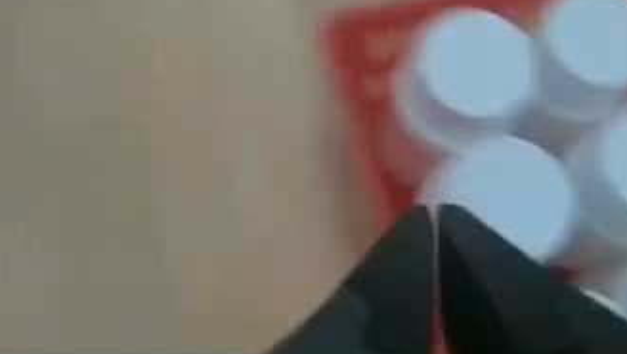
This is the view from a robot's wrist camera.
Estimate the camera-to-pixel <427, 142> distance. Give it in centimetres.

Approximately 18.6 cm.

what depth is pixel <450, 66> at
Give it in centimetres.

Approximately 16.9 cm.

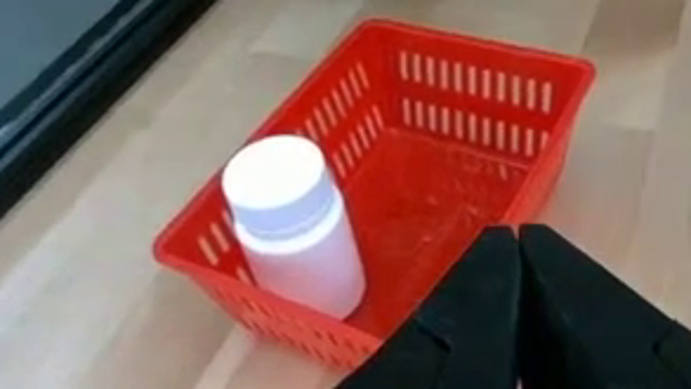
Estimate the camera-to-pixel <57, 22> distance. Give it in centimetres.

Approximately 219.3 cm.

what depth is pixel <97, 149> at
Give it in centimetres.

Approximately 40.9 cm.

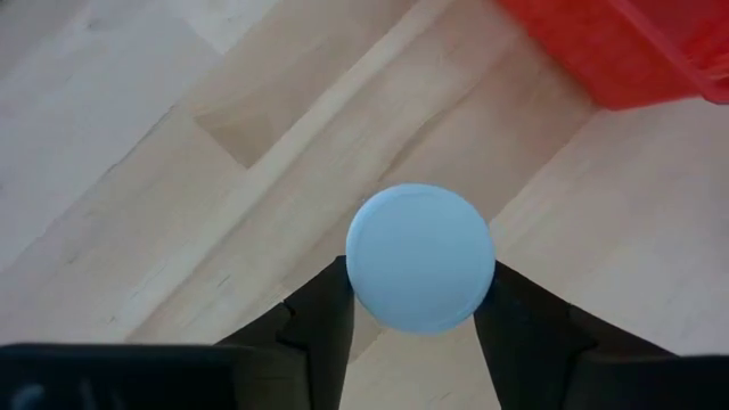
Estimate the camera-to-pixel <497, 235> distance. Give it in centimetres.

Approximately 16.0 cm.

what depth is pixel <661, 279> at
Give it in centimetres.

Approximately 15.9 cm.

